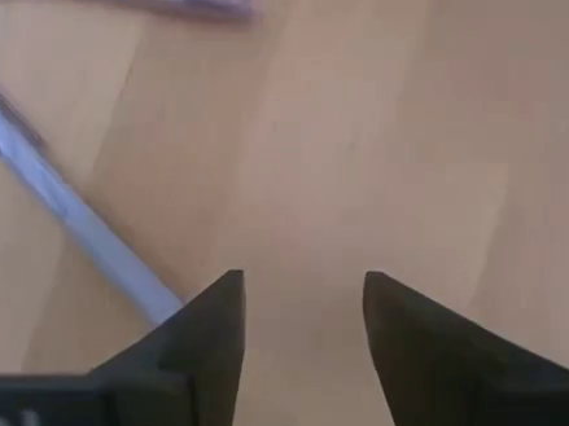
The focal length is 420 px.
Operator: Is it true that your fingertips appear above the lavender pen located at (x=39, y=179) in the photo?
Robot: no
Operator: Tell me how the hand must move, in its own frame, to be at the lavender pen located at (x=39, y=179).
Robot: 82mm to the left / 23mm up / 39mm forward
